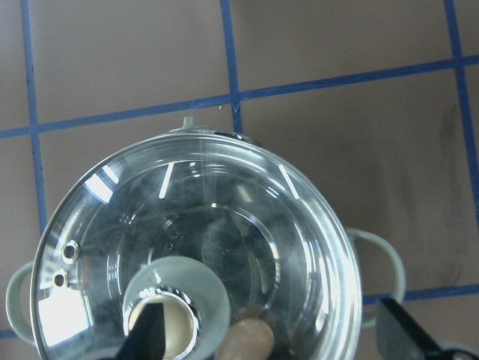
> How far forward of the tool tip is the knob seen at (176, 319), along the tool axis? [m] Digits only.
0.036
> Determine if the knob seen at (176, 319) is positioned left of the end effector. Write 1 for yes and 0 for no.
1
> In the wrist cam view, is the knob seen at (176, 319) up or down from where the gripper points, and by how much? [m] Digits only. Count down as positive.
0.024
